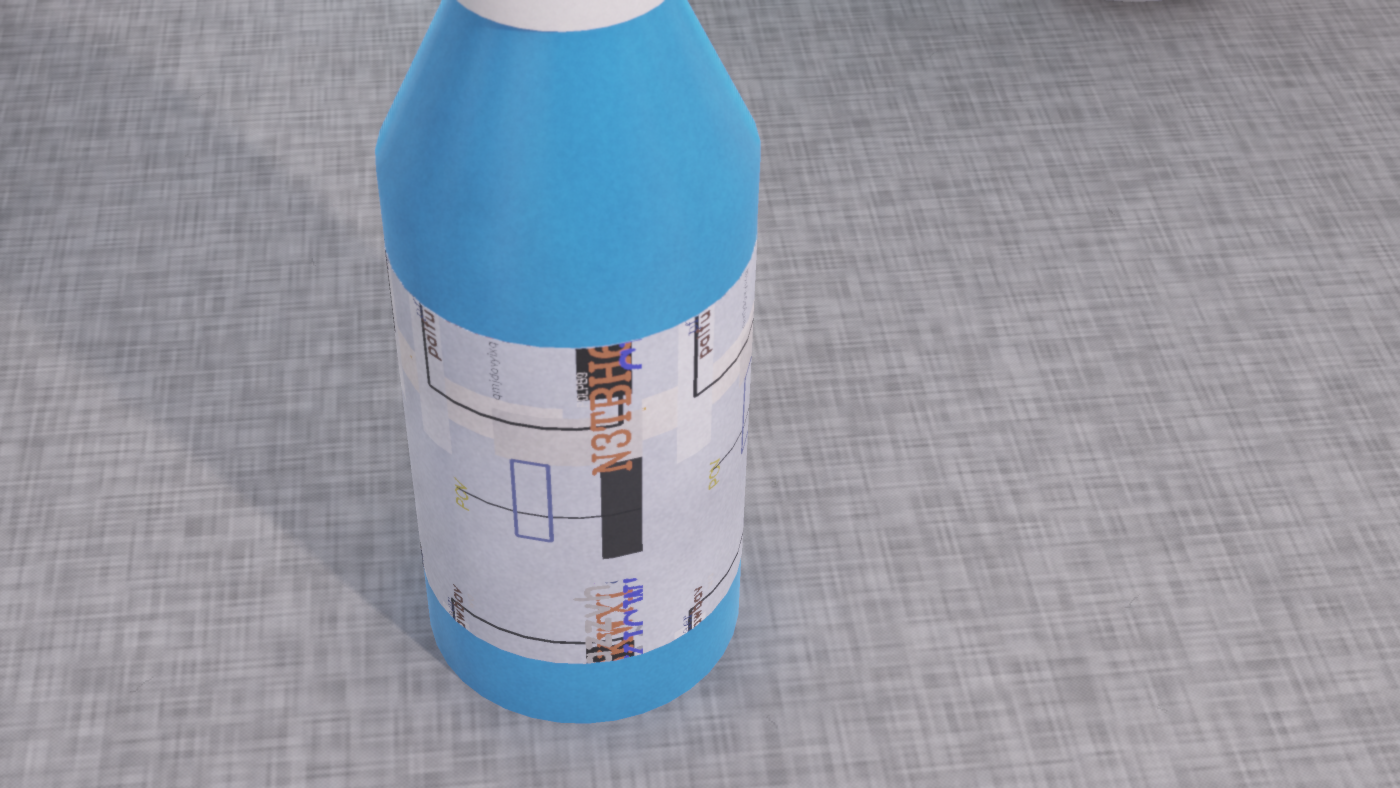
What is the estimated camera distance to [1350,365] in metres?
0.370

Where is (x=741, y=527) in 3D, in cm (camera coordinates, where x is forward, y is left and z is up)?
(30.6, -0.6, -2.1)

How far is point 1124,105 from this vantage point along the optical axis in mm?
429

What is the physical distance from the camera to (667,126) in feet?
0.793

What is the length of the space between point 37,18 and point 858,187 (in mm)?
193

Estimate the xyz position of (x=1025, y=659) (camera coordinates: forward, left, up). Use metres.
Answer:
(0.317, -0.053, -0.043)

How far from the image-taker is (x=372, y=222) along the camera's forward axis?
1.297 ft

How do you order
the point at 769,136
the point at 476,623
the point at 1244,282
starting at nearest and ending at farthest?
the point at 476,623 → the point at 1244,282 → the point at 769,136

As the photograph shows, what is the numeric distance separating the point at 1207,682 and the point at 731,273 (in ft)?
0.372

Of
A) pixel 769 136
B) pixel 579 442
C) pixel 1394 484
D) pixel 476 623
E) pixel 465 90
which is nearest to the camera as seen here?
pixel 465 90

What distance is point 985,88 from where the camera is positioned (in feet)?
1.421

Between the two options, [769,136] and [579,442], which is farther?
[769,136]

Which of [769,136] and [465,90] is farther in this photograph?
[769,136]

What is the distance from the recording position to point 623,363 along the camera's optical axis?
0.255 m

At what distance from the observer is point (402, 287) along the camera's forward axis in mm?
260

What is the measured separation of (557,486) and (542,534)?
0.010 metres

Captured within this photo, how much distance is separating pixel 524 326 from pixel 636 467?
0.099 ft

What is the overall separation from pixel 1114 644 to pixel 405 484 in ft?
0.406

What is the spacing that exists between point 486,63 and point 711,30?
21.7cm

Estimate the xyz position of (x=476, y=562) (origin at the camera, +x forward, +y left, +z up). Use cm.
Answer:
(28.7, 3.3, -2.5)

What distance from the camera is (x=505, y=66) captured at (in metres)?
0.236

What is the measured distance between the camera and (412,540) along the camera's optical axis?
334 mm

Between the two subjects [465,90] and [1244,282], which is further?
[1244,282]
